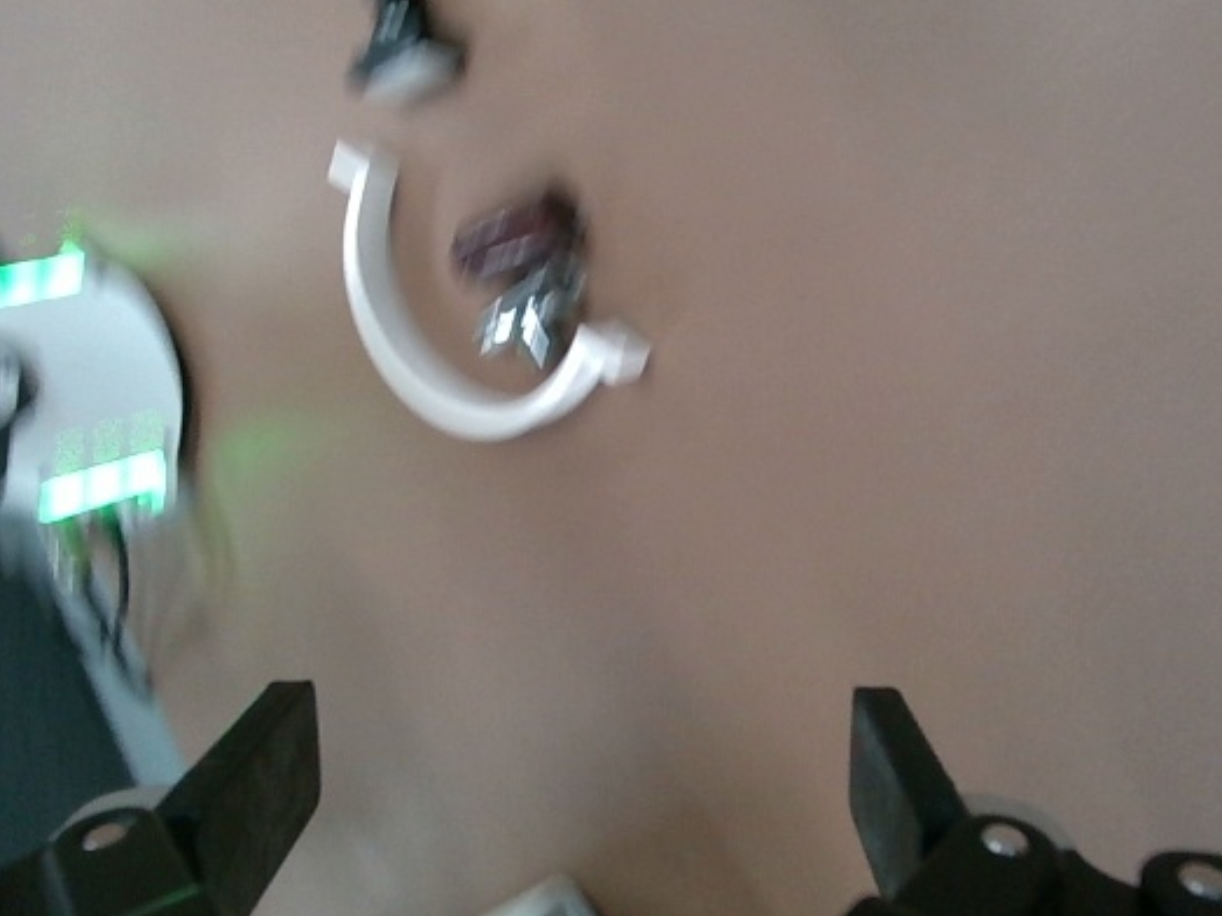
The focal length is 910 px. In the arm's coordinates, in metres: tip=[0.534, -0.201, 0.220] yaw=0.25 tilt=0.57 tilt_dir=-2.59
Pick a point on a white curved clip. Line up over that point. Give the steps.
White curved clip: pixel (611, 354)
Spot straight below the gripper: (915, 423)
Offset right in the image ≈ -0.130 m
Offset up in the image ≈ 0.019 m
Image right, in the arm's axes = (cos(yaw), sin(yaw)) = (cos(0.25), sin(0.25)) = (0.969, 0.247)
Image up, in the arm's axes = (-sin(yaw), cos(yaw)) = (-0.247, 0.969)
Move = offset right · image right + offset up · image up = -0.130 · (0.969, 0.247) + 0.019 · (-0.247, 0.969) = (-0.131, -0.014) m
Goal = tip + move = (0.534, -0.201) + (-0.131, -0.014) = (0.403, -0.215) m
Distance to move = √((-0.131)² + (-0.014)²) = 0.132 m
Lined up before the move (within 0.02 m)? 0.132 ≥ 0.02, so no
